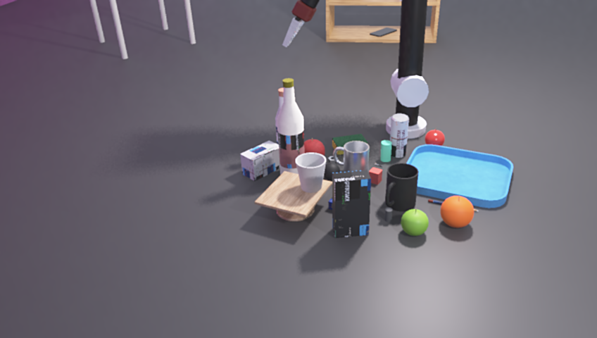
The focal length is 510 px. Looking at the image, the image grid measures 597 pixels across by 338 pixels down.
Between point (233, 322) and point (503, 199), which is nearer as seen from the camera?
point (233, 322)

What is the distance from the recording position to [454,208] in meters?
1.261

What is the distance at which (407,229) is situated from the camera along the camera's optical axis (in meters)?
1.255

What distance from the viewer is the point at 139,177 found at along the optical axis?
5.162 ft

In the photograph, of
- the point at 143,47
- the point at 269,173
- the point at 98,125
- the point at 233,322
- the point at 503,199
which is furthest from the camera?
the point at 143,47

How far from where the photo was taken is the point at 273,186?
4.541ft

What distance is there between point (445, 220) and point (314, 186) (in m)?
0.343

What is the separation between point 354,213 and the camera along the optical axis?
1.249m

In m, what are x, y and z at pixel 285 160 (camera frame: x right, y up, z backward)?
(-0.038, 0.026, -1.498)

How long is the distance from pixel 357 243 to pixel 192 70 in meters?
1.469

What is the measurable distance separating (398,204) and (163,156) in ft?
2.602

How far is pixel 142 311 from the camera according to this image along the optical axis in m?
1.092

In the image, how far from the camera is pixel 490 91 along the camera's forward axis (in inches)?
80.96

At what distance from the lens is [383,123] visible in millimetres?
1837

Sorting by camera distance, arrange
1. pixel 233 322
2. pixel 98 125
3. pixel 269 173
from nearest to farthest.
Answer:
1. pixel 233 322
2. pixel 269 173
3. pixel 98 125

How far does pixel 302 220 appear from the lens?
134.9 cm

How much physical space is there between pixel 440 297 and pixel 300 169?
1.514ft

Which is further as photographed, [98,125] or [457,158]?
[98,125]

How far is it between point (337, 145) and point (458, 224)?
19.99 inches

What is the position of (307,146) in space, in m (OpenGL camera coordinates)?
(0.027, 0.068, -1.570)

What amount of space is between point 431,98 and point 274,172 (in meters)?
0.802

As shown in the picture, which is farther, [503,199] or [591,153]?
[591,153]

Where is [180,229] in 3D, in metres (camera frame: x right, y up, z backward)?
(-0.309, -0.160, -1.336)
